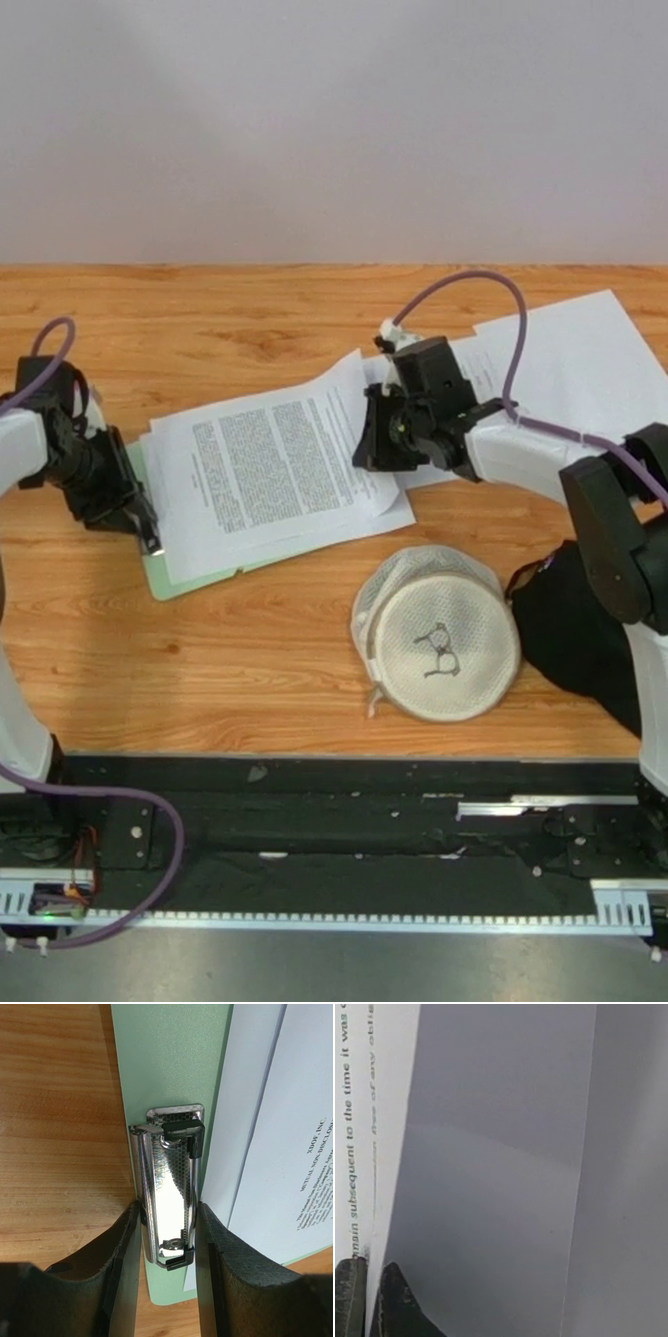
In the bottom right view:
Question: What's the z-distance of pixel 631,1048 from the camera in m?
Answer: It's 0.139 m away.

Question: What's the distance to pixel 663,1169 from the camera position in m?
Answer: 0.140 m, roughly.

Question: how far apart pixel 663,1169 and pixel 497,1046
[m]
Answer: Around 0.042 m, point to point.

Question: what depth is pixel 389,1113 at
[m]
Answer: 0.150 m or so.

